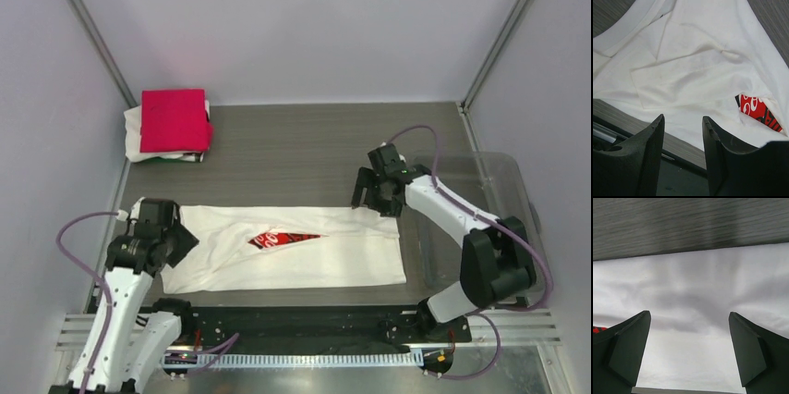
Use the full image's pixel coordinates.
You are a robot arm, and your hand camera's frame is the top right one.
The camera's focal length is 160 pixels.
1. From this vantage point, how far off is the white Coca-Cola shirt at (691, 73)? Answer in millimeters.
270 millimeters.
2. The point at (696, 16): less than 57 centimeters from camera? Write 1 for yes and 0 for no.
1
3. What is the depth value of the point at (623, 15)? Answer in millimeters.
206 millimeters.
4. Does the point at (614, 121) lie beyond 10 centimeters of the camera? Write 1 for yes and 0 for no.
1
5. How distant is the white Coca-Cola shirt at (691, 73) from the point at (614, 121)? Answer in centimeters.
15.0 centimeters.
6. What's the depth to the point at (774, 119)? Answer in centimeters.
38.6 centimeters.
